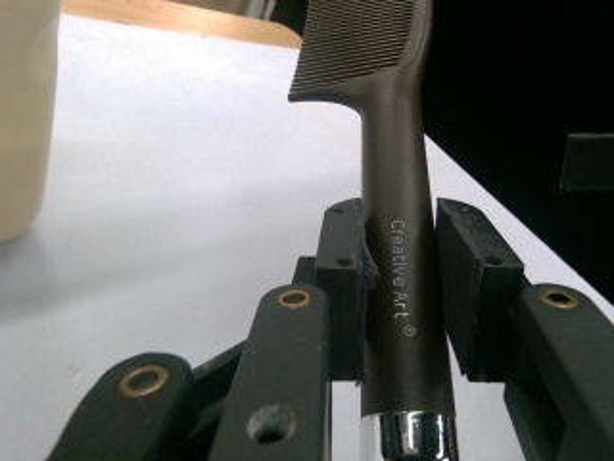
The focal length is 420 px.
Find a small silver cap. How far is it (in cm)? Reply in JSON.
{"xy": [405, 436], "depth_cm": 7.6}
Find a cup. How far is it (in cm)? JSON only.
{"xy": [2, 29], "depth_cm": 10.3}
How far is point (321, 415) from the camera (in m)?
0.05
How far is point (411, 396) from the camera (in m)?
0.08
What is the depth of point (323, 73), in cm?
14.1
